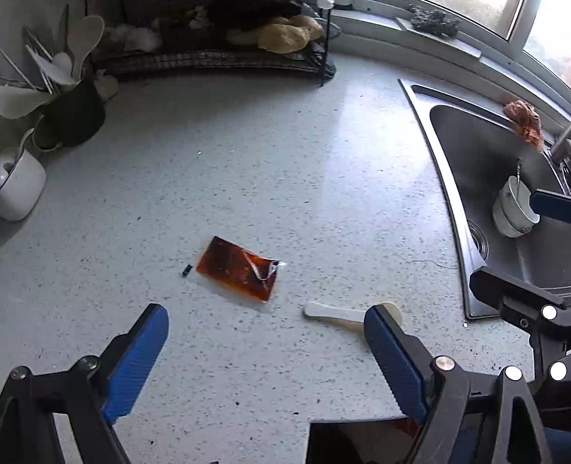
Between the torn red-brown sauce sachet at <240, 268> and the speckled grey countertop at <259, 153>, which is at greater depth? I'd go with the speckled grey countertop.
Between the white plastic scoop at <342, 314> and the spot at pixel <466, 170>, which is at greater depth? I'd go with the spot at pixel <466, 170>.
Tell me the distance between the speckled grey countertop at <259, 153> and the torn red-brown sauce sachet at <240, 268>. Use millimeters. My estimate is 136 millimeters.
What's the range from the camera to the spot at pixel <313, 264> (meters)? Roughly 0.235 meters from the viewpoint.
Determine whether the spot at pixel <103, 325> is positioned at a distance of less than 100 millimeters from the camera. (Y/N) N.
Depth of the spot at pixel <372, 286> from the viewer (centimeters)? Roughly 22.9 centimeters.
